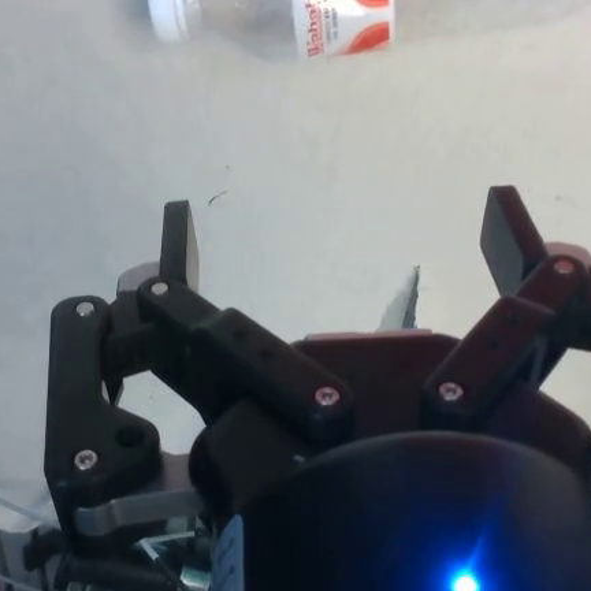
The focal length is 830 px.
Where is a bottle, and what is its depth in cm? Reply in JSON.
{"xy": [304, 23], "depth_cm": 41.0}
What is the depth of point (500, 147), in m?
0.53
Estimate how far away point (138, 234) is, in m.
0.58
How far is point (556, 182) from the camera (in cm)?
54.7
